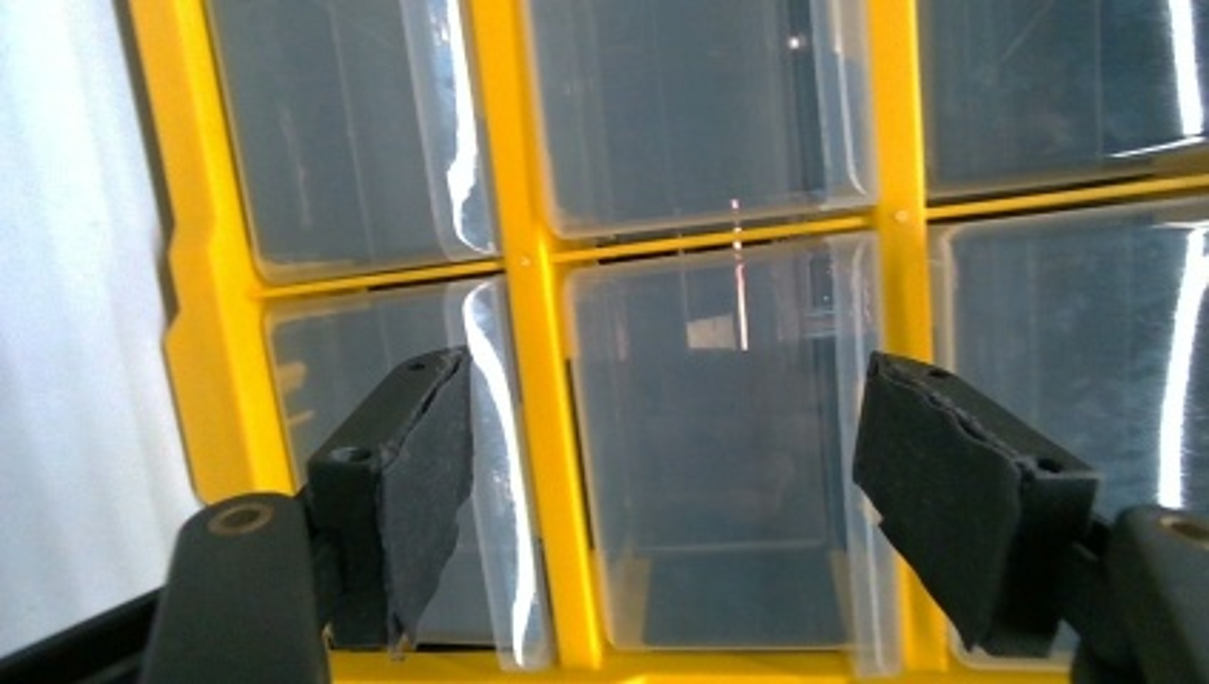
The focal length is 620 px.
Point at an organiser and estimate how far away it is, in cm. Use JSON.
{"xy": [702, 92], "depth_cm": 15.4}
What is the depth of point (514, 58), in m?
0.159
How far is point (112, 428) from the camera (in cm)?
16.7
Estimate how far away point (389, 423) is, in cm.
7.5
